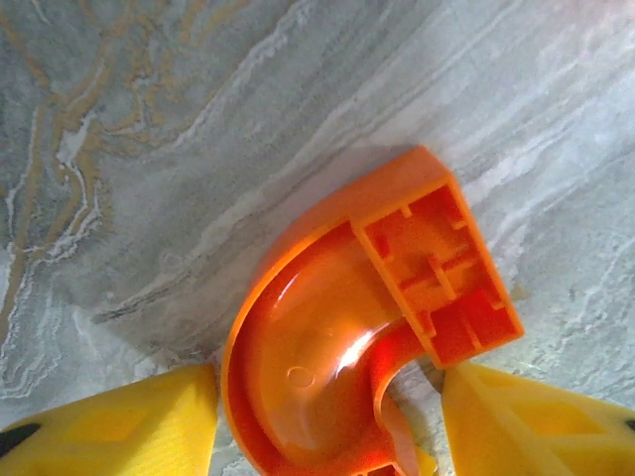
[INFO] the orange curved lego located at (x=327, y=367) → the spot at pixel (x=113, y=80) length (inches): 2.5
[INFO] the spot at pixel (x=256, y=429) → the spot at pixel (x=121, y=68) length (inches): 2.9
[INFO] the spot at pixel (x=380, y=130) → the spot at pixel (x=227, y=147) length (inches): 1.1
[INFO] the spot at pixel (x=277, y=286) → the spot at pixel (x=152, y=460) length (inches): 1.3
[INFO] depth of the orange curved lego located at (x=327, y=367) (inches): 3.0
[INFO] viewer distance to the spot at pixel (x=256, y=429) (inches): 3.3
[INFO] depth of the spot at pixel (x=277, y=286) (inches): 2.8
